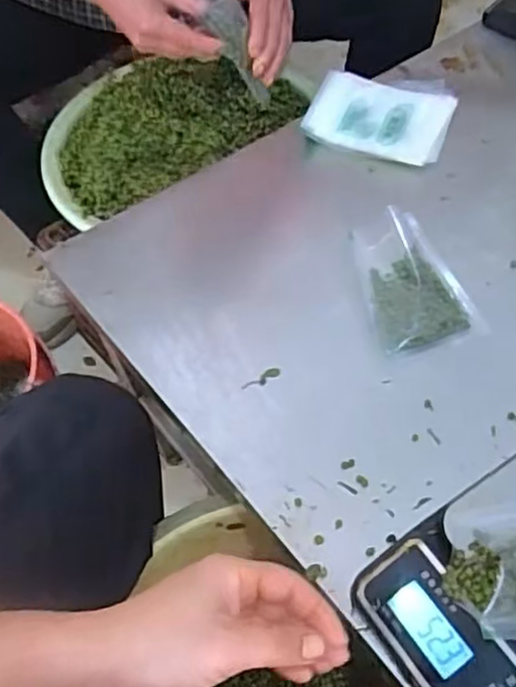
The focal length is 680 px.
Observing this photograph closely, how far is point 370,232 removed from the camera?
0.662 m

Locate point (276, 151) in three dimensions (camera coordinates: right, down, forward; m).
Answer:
(0.022, -0.208, 0.752)

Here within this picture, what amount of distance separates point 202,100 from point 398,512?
1.883 feet

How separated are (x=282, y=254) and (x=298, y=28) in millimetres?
622

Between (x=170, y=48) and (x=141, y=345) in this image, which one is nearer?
(x=141, y=345)

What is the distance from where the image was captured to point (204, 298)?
0.652m

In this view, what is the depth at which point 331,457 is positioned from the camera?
54.4cm

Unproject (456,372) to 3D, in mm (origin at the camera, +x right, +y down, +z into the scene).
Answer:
(176, 25, 590)

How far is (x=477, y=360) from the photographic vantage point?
0.594 m

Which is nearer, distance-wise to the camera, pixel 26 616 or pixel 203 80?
pixel 26 616

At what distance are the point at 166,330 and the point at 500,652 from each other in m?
0.380

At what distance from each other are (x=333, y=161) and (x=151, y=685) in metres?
0.555

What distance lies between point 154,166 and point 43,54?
0.845 ft

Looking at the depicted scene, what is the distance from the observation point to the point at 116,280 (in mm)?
671

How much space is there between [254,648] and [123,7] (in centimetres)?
63.8

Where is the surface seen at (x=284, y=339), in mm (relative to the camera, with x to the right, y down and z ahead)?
(25, -3, 616)

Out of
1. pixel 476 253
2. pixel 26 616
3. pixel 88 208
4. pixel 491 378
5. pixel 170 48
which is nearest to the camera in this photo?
pixel 26 616

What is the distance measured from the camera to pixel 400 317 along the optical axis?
0.607 meters

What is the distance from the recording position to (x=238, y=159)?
76.0 cm

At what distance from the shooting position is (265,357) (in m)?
0.604

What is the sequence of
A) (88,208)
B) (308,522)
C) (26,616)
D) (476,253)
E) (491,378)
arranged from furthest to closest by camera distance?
(88,208)
(476,253)
(491,378)
(308,522)
(26,616)

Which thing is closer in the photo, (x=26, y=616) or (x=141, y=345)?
(x=26, y=616)

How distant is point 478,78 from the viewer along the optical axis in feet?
2.730
